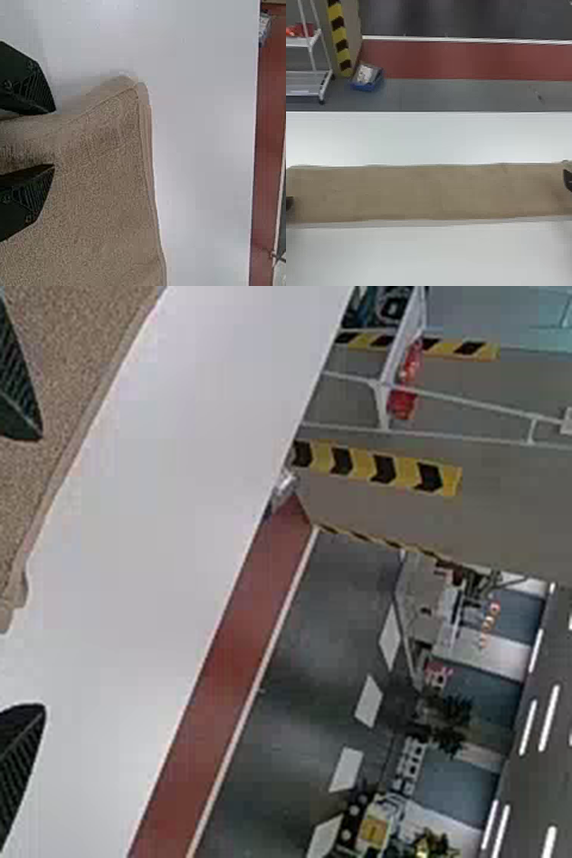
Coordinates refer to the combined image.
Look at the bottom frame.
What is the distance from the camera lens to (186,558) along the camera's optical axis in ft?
1.270

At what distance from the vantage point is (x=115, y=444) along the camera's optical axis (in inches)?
11.25

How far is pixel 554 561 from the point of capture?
7.914 feet

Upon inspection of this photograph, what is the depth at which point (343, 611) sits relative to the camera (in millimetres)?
4428

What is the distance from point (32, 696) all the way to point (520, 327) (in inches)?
98.60

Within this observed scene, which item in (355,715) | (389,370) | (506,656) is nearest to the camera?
(389,370)

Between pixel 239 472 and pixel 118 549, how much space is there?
148mm

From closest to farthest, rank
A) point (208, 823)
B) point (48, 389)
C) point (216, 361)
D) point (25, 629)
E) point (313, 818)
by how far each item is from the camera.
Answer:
point (48, 389) < point (25, 629) < point (216, 361) < point (208, 823) < point (313, 818)

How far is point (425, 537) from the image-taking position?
8.727 feet

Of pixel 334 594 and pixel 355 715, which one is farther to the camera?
pixel 355 715

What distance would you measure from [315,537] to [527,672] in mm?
11053

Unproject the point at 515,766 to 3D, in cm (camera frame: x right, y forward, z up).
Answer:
(496.9, 1156.0, -422.5)

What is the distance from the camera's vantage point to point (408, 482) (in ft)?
7.251

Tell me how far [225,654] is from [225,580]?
213.3 centimetres

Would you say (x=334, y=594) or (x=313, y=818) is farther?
(x=313, y=818)

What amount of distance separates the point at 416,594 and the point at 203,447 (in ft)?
21.472

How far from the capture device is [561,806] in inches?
281.58

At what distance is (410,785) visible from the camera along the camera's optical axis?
13.254 meters

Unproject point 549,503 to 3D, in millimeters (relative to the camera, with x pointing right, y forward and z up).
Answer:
(978, 1994, 254)

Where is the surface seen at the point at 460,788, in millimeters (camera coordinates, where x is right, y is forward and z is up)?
(4282, 13022, -5317)

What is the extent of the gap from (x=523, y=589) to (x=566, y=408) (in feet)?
37.159

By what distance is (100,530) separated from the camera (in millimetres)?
293
